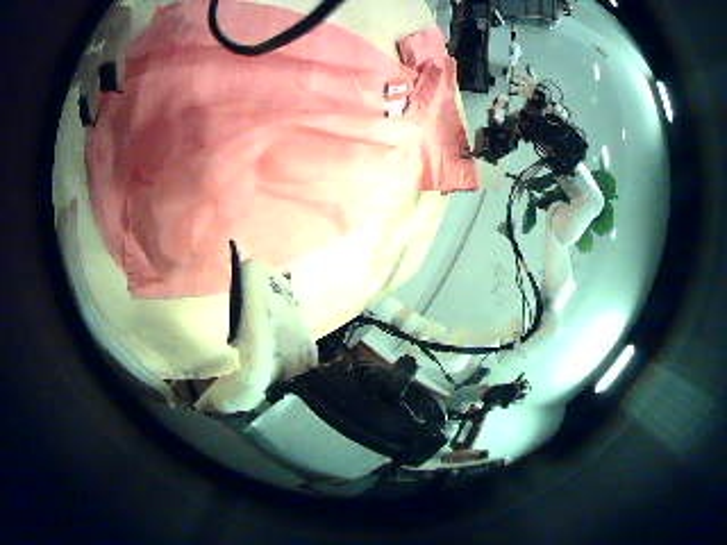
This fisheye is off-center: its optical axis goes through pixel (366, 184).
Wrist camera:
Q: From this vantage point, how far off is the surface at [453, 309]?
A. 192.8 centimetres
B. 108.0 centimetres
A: B
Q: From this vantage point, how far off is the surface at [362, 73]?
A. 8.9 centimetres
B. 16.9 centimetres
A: B
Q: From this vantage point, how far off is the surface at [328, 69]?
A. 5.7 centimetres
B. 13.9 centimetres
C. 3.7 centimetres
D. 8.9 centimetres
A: B
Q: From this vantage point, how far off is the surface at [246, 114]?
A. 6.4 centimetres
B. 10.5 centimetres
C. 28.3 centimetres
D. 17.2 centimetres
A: B
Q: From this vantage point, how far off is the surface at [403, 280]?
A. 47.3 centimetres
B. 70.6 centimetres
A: B
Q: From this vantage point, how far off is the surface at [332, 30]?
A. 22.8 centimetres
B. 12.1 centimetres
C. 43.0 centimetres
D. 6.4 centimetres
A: B
